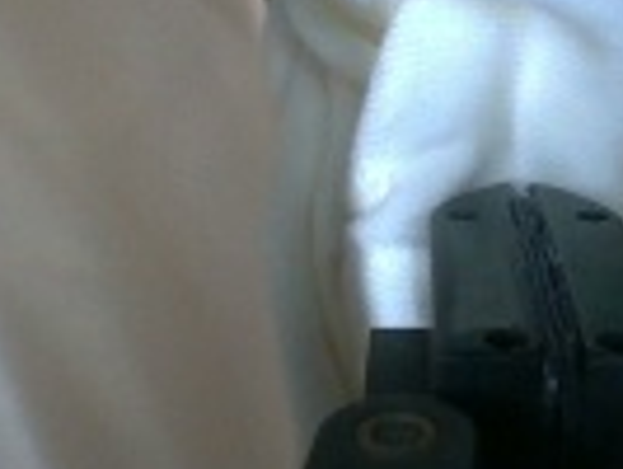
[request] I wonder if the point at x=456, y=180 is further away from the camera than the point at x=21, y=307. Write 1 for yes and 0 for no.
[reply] 0
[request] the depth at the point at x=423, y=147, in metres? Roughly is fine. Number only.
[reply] 0.10
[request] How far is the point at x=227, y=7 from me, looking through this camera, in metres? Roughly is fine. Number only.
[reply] 0.13
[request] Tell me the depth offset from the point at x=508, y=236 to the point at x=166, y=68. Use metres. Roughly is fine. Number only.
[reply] 0.04
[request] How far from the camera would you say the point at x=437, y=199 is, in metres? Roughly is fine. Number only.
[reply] 0.10
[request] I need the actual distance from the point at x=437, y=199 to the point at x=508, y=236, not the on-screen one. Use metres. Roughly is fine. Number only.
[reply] 0.01
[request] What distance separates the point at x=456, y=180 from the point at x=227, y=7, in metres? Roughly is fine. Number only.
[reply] 0.04
